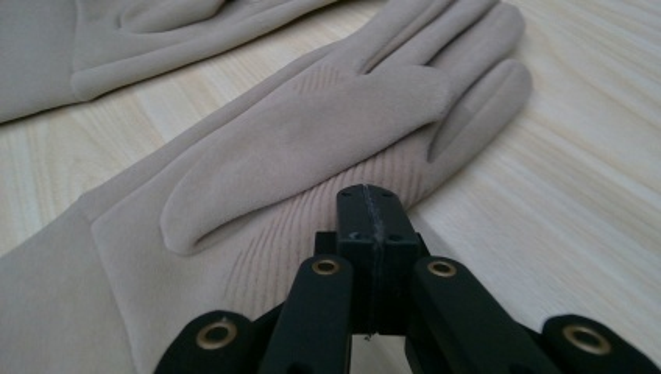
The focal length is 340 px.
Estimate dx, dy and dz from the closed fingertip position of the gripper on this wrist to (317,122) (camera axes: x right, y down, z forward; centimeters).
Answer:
(-1.3, -2.9, 0.7)

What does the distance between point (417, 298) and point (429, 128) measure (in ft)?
0.198

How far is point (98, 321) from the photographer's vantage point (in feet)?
0.317

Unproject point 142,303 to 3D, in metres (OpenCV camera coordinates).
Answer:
(-0.054, 0.033, 0.097)

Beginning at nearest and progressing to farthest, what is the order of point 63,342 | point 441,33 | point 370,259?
point 370,259 < point 63,342 < point 441,33

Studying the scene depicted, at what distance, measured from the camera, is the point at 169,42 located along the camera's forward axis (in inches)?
6.71

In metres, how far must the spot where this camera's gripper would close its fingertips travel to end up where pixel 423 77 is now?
0.050

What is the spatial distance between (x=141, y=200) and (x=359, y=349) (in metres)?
0.091

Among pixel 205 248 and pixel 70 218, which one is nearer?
pixel 205 248

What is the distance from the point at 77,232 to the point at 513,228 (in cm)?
15.1

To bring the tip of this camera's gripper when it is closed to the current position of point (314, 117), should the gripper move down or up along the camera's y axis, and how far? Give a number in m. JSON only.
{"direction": "up", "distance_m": 0.031}

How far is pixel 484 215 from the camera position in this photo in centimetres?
11.5

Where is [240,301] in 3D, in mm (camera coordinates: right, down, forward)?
(-24, 31, 92)

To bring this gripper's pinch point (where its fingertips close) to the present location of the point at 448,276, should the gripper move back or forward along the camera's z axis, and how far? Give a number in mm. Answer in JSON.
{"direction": "back", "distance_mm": 47}

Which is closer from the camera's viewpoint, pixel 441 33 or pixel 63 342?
pixel 63 342

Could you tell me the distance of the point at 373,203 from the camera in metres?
0.088

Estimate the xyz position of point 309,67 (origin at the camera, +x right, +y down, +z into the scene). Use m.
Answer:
(-0.009, -0.052, 0.147)

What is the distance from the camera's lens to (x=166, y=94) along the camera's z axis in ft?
0.527

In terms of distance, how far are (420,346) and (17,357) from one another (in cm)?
11.1

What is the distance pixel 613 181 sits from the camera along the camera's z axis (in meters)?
0.115

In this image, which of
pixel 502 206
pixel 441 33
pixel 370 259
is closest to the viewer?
pixel 370 259

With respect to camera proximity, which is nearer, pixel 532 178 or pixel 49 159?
pixel 532 178

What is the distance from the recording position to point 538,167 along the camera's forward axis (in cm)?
12.0

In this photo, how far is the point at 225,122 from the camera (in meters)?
0.139

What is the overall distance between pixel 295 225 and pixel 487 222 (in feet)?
0.213

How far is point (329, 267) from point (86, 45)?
0.193 m

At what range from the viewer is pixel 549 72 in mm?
137
